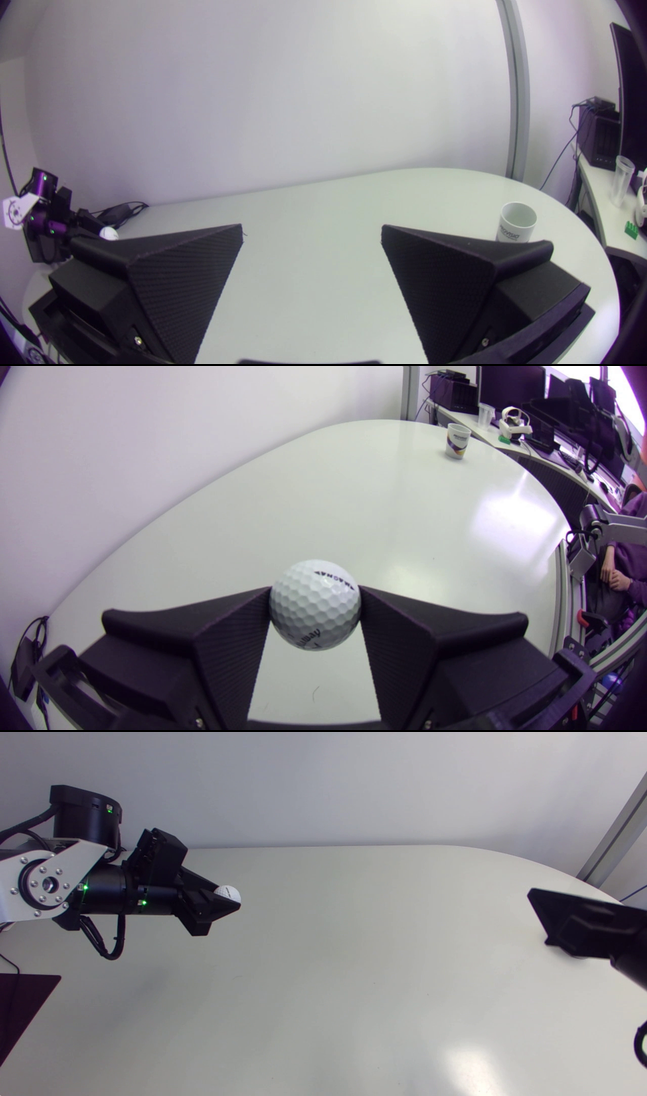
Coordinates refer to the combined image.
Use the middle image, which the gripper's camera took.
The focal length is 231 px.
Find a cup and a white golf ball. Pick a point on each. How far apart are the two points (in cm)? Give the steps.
Cup: pixel (457, 440), depth ≈ 56.8 cm
White golf ball: pixel (314, 603), depth ≈ 10.8 cm
Offset across the image ≈ 54.6 cm
Depth offset = 56.8 - 10.8 = 46.0 cm
Total distance = √(offset across the image² + depth offset²) = √(54.6² + 46.0²) = 71.4 cm
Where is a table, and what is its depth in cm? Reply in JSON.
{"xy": [384, 517], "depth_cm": 44.3}
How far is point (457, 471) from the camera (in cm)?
56.1
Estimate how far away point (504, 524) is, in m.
0.40
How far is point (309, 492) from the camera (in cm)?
52.0
